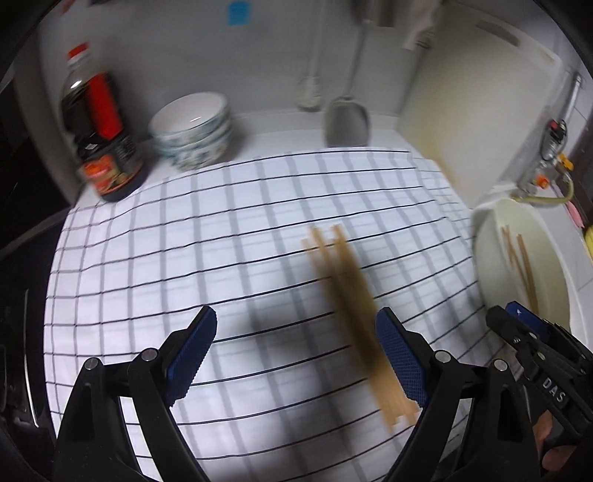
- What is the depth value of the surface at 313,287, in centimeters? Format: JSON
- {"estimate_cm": 23.9}
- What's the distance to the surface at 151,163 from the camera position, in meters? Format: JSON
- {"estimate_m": 0.324}
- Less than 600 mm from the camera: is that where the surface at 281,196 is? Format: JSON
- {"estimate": true}
